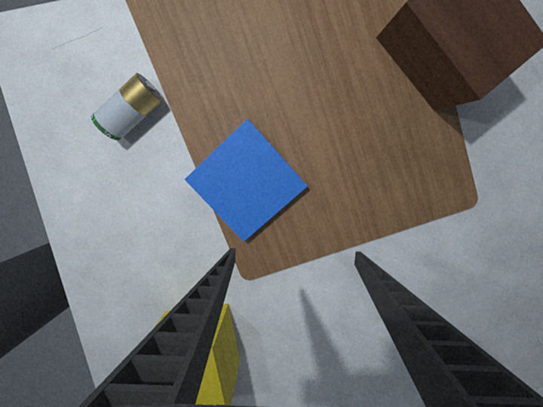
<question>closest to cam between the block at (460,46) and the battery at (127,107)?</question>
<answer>block</answer>
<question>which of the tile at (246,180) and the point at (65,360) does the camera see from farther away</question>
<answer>point at (65,360)</answer>
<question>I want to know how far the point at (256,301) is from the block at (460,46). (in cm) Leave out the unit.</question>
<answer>24.5</answer>
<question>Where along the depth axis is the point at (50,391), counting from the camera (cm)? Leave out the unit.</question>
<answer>111.8</answer>
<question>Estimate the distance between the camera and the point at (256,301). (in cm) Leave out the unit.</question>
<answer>27.0</answer>
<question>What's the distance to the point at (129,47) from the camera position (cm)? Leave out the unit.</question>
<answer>23.0</answer>
